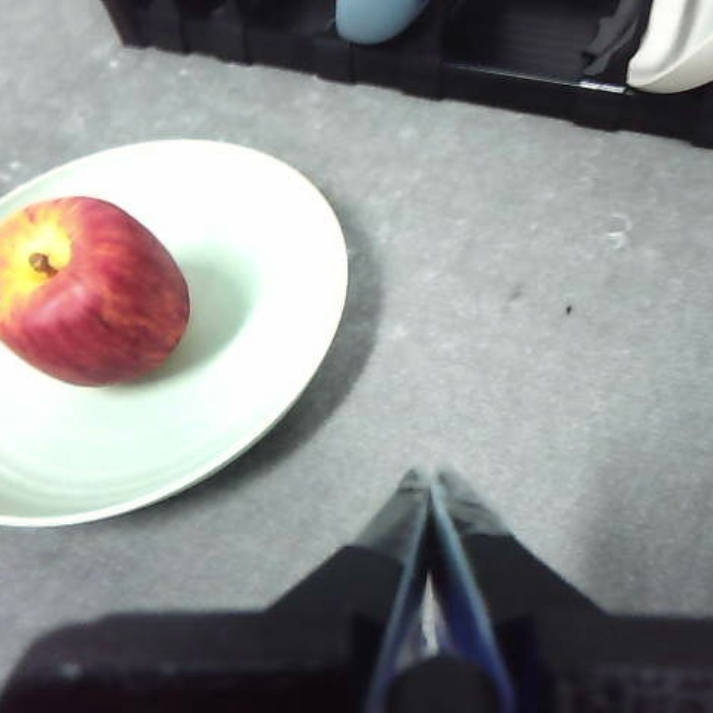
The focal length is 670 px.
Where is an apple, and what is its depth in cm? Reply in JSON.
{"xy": [80, 290], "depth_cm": 23.7}
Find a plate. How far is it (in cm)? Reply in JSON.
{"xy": [43, 452], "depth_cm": 27.3}
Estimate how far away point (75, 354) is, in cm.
24.6
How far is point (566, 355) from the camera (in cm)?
28.1
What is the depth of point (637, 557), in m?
0.234
